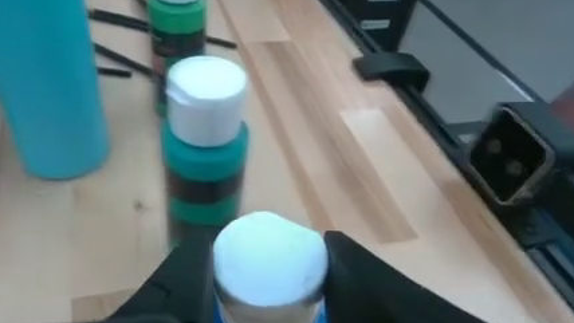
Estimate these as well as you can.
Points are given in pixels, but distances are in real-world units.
The distance separating point <466, 169> and point <525, 27> is roughly 2546mm.
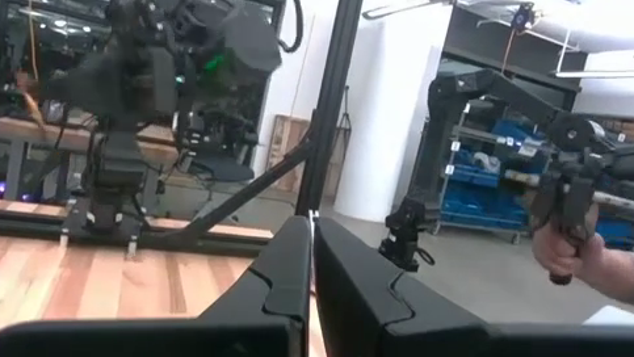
The distance separating point <259, 319> and point <255, 265> is roughly 18mm.
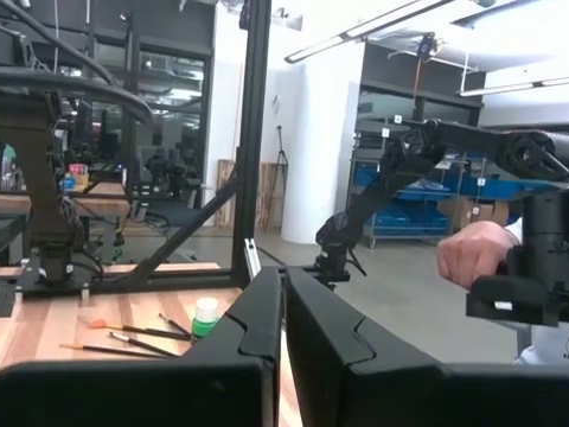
The distance separating point <273, 106> and point <48, 282> is roughly 3820mm.
